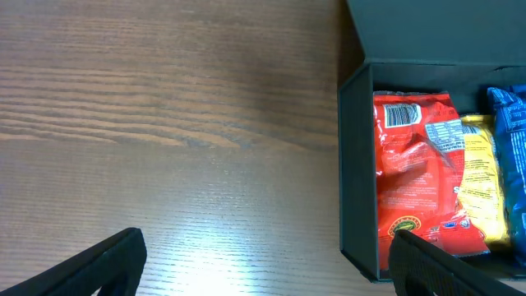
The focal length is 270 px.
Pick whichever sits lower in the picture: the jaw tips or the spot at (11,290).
the spot at (11,290)
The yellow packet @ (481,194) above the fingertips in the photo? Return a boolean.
true
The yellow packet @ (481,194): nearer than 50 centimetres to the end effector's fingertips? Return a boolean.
true
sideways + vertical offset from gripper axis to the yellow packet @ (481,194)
right 20.6 centimetres, down 7.7 centimetres
